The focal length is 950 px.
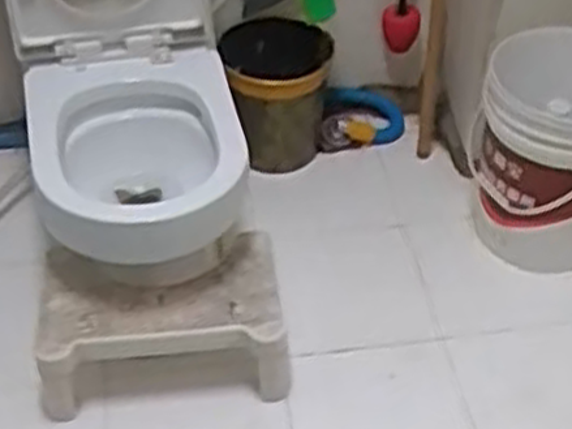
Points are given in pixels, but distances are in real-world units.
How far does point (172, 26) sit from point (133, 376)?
0.654m

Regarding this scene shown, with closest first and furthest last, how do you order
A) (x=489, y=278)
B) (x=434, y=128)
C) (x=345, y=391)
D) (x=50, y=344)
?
(x=50, y=344) < (x=345, y=391) < (x=489, y=278) < (x=434, y=128)

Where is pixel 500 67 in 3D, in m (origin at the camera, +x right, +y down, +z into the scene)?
(0.434, -0.297, 1.909)

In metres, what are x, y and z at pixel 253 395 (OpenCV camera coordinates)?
(-0.057, 0.316, 1.660)

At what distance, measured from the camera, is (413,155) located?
222.5cm

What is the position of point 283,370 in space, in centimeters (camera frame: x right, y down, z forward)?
(-0.4, 27.1, 164.5)

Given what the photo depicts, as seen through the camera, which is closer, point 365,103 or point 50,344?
point 50,344

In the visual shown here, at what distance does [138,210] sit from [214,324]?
0.243 metres

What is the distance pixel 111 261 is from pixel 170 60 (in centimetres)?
49.6

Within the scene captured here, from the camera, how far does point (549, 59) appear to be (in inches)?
73.27

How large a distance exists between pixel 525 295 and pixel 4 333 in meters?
1.005

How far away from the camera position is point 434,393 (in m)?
1.718

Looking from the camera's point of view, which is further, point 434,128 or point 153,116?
point 434,128

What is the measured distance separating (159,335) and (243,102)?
0.728 meters

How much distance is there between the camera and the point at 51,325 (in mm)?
1558

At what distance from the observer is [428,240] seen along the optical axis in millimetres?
2017

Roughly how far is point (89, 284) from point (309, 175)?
69.1 cm

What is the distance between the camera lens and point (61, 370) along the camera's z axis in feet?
5.039

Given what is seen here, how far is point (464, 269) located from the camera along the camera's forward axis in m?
1.958

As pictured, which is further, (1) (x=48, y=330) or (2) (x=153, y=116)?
(2) (x=153, y=116)

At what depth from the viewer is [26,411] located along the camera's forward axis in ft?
5.456

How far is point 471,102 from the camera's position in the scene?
2107mm

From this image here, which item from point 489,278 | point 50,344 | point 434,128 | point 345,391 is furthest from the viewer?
point 434,128
